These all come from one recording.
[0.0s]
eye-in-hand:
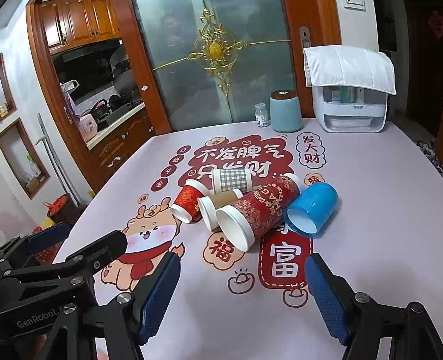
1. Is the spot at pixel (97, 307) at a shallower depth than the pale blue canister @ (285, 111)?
yes
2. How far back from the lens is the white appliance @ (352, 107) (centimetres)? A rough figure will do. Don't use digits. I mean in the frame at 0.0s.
fifty-four centimetres
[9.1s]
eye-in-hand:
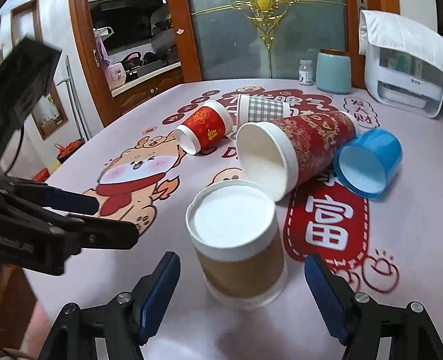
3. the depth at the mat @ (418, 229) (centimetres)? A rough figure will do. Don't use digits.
fifteen centimetres
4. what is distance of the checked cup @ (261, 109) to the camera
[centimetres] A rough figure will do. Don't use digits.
thirty-two centimetres
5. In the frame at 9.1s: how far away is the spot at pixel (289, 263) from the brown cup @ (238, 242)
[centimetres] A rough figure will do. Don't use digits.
nine centimetres
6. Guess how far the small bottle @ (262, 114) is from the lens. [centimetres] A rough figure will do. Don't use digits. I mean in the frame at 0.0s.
seventy-five centimetres
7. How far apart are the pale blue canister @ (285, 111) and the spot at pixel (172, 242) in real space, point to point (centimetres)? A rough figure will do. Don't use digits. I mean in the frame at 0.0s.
fifty-three centimetres
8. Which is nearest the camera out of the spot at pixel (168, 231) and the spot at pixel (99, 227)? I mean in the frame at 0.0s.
the spot at pixel (168, 231)
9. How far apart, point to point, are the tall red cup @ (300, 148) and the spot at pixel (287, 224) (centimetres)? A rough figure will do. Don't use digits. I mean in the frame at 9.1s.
eight centimetres
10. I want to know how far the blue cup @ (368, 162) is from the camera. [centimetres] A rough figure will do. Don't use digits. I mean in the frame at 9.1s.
nineteen centimetres
